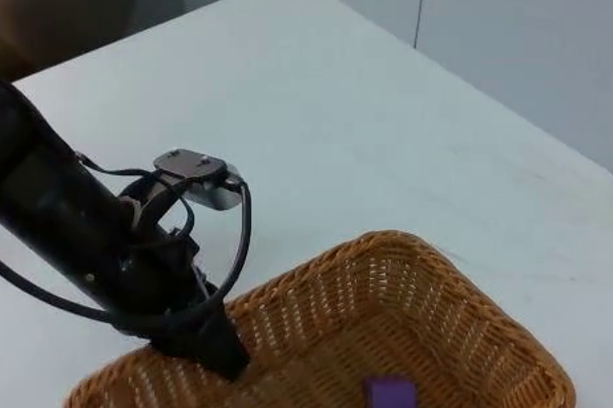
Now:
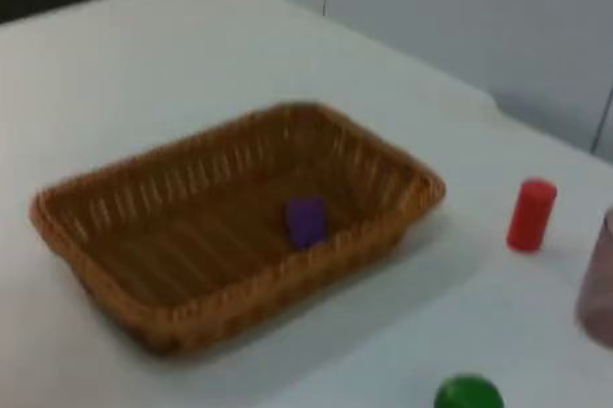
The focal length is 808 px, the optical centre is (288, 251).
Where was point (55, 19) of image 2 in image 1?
[105, 57]
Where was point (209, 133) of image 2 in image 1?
[279, 286]
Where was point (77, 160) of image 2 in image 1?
hidden
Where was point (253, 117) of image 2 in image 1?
[333, 259]
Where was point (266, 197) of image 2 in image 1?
[345, 355]
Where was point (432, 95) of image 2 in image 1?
[548, 182]
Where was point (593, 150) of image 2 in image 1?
out of view
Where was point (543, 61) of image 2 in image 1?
out of view
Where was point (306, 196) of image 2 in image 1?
[394, 353]
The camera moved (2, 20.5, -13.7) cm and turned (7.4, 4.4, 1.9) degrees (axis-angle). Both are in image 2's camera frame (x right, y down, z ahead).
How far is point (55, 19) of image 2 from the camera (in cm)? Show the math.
In image 1: (105, 57)
Lens distortion: small
With the camera's turn undone = (105, 57) rotated by (-7.4, -4.4, -1.9) degrees = (39, 169)
Disparity in y = 169 - 19 = 150 px
Pixels from centre = 169 - 251 = -82 px
Depth = (focal length * move down - pixels from centre * move ahead) / disparity = (808 * 20.5 - (-82) * (-13.7)) / 150 = (16564 - 1123.4) / 150 = 15440.6 / 150 = 102.9 cm
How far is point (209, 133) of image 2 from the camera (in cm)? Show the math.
In image 1: (279, 286)
Lens distortion: small
With the camera's turn undone = (279, 286) rotated by (-7.4, -4.4, -1.9) degrees = (219, 393)
Disparity in y = 393 - 133 = 260 px
Pixels from centre = 393 - 251 = 142 px
Depth = (focal length * move down - pixels from centre * move ahead) / disparity = (808 * 20.5 - 142 * (-13.7)) / 260 = (16564 - (-1945.4)) / 260 = 18509.4 / 260 = 71.2 cm
